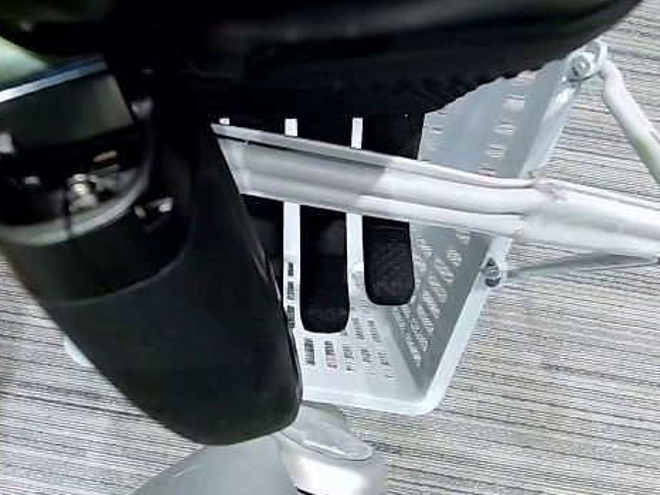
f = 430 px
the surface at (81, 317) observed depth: 0.06 meters
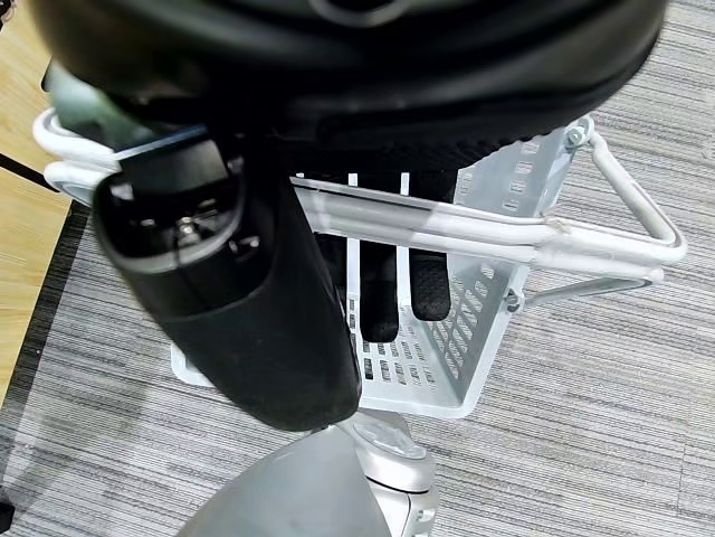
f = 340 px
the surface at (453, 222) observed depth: 0.10 meters
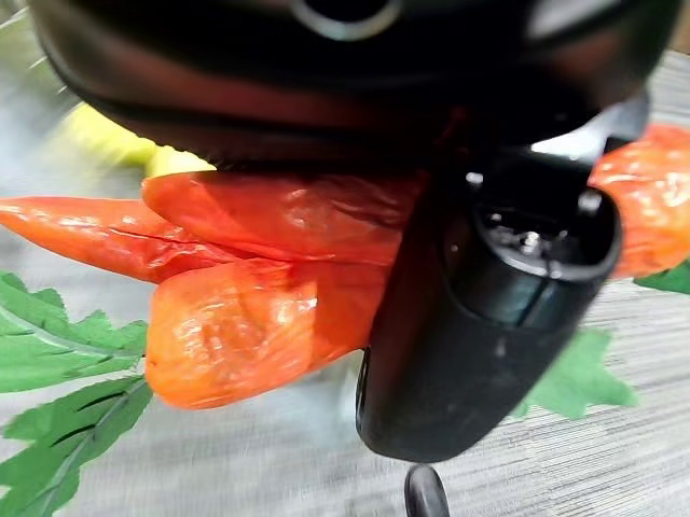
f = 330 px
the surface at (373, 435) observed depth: 0.08 meters
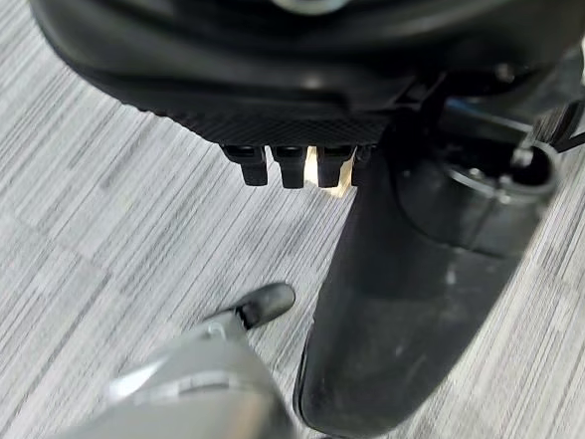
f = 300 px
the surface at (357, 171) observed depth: 0.14 meters
